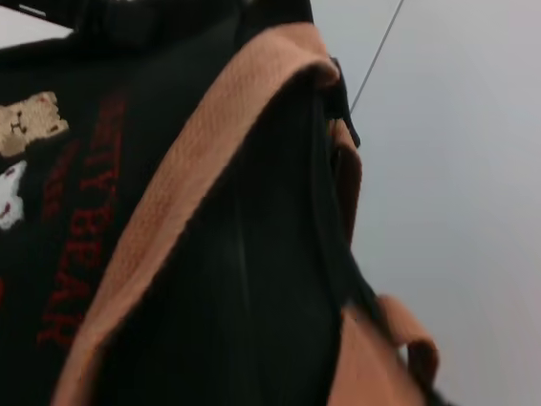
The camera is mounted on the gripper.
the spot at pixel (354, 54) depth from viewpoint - 0.693 m
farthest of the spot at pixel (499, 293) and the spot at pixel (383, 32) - the spot at pixel (383, 32)
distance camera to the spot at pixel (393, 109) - 0.644 m
